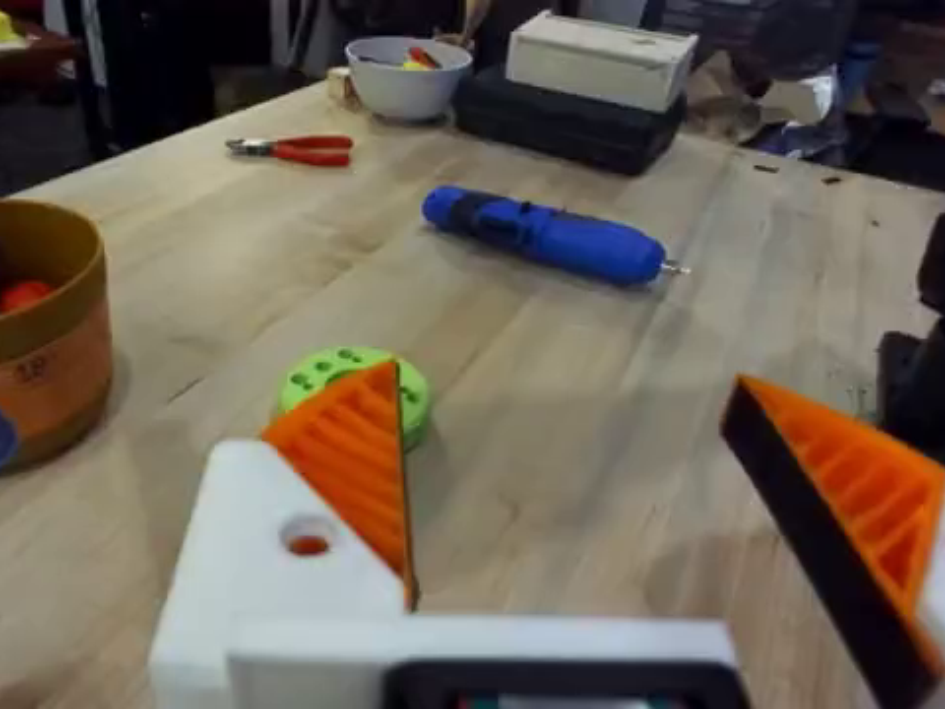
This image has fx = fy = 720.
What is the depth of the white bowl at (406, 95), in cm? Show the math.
Real span ≈ 12.4 cm
Opposite edges: (353, 78), (459, 78)
Apparent span = 459 - 353 = 106 px
Distance from the camera = focal length × real span / apparent span = 720 × 12.4 / 106 = 84.2 cm
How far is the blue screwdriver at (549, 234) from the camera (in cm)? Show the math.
Real span ≈ 23.2 cm
Opposite edges: (426, 200), (688, 273)
Apparent span = √((688 - 426)² + (273 - 200)²) = 272 px
Distance from the camera = focal length × real span / apparent span = 720 × 23.2 / 272 = 61.4 cm
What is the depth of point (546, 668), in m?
0.102
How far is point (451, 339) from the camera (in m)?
0.505
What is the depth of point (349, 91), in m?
0.930
